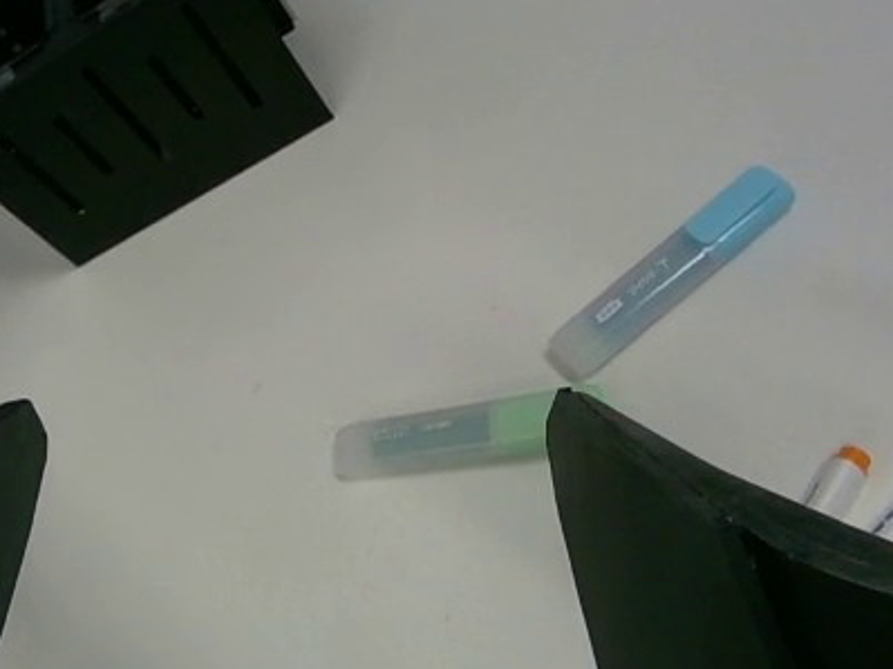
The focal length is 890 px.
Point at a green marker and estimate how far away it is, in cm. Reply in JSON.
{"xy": [495, 430], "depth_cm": 35.8}
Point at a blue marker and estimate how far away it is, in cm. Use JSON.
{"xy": [759, 195], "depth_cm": 35.5}
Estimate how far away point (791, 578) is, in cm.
7.3
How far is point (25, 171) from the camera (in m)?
0.48
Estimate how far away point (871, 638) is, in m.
0.06
